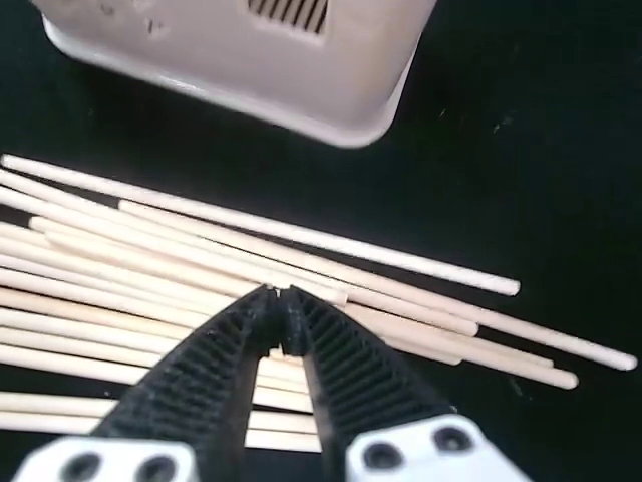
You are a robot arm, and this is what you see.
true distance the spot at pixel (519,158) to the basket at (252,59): 10.8 cm.
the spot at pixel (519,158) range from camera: 17.8 cm.
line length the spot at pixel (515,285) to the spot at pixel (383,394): 9.4 cm.
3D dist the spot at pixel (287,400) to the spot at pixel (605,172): 14.9 cm.
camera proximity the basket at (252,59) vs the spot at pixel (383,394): The spot at pixel (383,394).
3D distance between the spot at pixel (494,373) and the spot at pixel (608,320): 4.8 cm.
